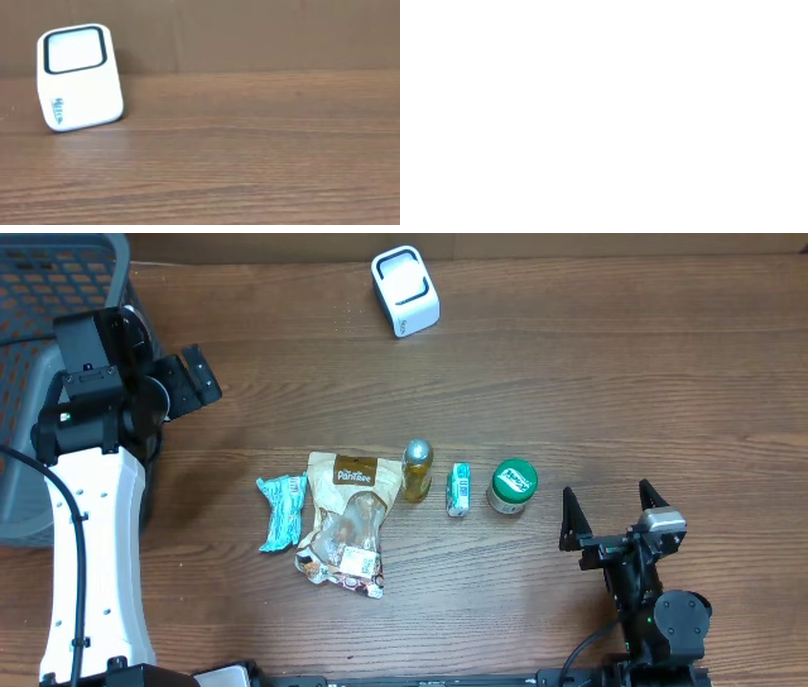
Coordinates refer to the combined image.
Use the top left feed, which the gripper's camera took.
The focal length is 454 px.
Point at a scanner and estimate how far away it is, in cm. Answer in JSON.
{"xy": [80, 77], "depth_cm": 51.3}
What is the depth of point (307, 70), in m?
0.628
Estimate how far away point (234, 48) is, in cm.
62.9
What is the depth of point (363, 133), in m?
0.477
